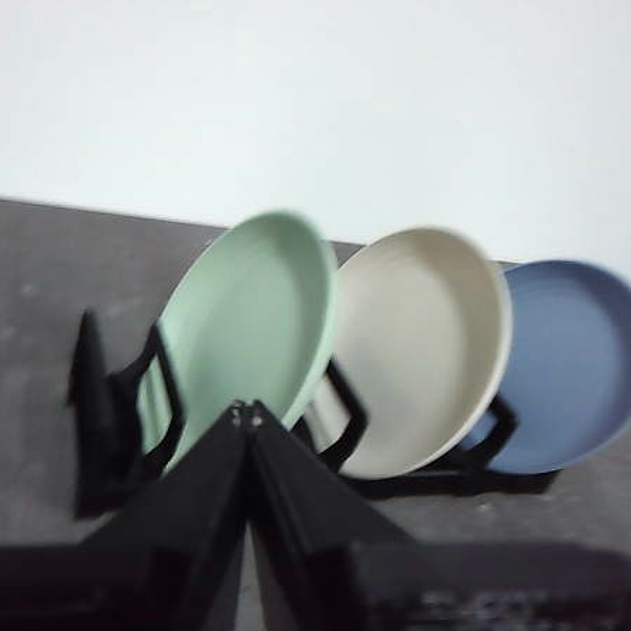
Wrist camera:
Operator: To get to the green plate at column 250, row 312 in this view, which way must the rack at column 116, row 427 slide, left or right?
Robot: Right.
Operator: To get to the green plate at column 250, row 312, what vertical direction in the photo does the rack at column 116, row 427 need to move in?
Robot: Up.
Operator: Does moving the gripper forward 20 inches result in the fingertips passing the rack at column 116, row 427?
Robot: Yes.
